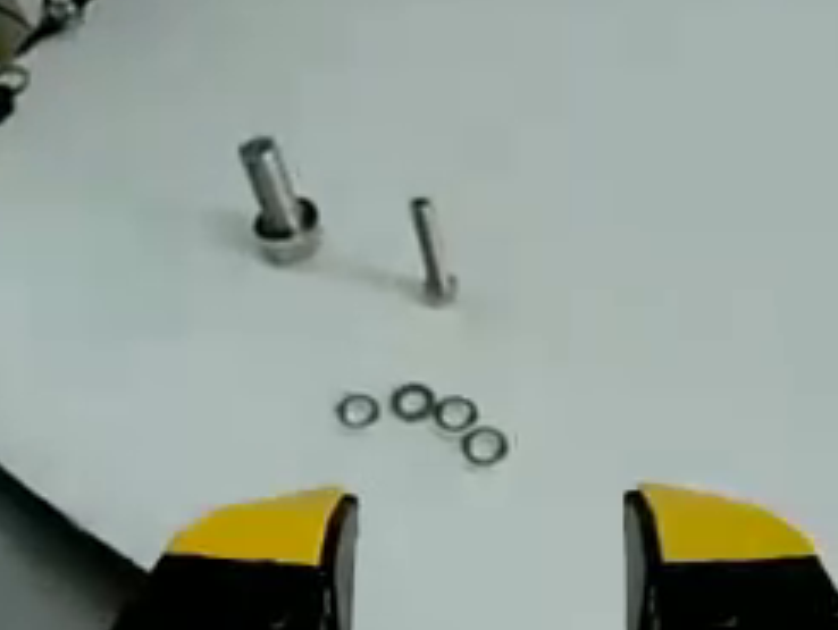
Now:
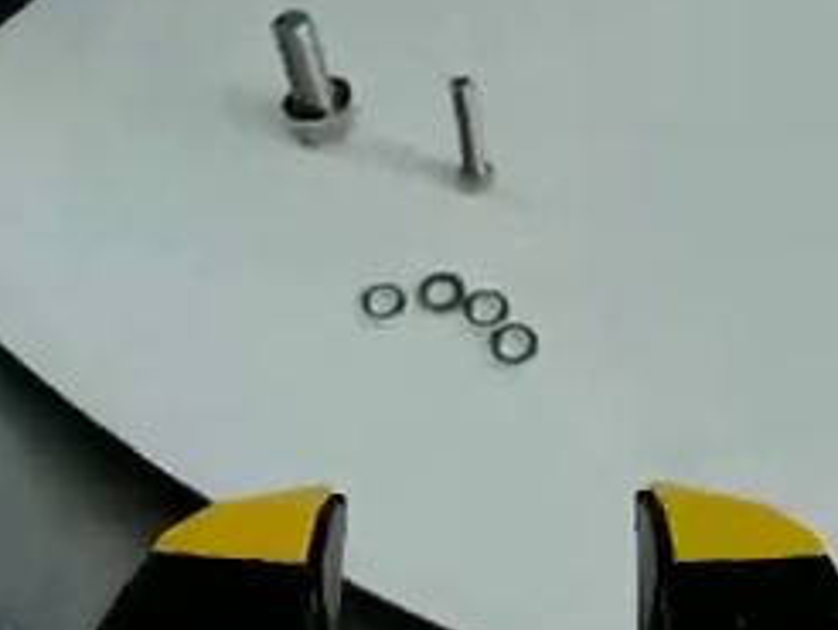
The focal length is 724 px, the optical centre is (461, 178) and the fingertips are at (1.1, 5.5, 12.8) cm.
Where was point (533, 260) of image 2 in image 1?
[500, 367]
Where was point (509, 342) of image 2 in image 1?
[479, 444]
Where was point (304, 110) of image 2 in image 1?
[274, 231]
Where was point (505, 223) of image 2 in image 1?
[471, 332]
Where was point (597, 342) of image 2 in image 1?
[567, 434]
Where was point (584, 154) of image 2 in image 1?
[544, 262]
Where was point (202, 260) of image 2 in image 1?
[180, 375]
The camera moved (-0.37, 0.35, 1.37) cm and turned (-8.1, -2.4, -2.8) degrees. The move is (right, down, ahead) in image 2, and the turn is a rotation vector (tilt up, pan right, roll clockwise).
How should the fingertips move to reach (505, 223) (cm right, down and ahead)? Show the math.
Same point in image 1: (471, 332)
Lens distortion: small
Corrected for the turn = (471, 332) rotated by (8.1, 2.4, 2.8) degrees = (496, 229)
Parallax in x = 496 − 505 = -9 px, too small to triangulate
Depth by eye ≈ 31.6 cm
Right of the camera = (x − centre x) × depth / focal length = (505 − 461) × 31.6 / 724 = 1.9 cm
Down from the camera = (y − centre y) × depth / focal length = (223 − 178) × 31.6 / 724 = 2.0 cm
Offset = (right, down, depth) − fingertips = (1.9, 2.0, 31.6) − (1.1, 5.5, 12.8) = (0.8, -3.5, 18.8) cm
Is that point where the fingertips would close? no
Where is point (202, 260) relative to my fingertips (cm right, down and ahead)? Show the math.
Same point in image 1: (180, 375)
Lens distortion: too large to triangulate
Depth by eye ≈ 32.0 cm
Right of the camera ≈ -12.1 cm
Down from the camera ≈ 3.8 cm
Offset = (right, down, depth) − fingertips = (-12.1, 3.8, 32.0) − (1.1, 5.5, 12.8) = (-13.2, -1.7, 19.2) cm
Is that point where the fingertips would close? no
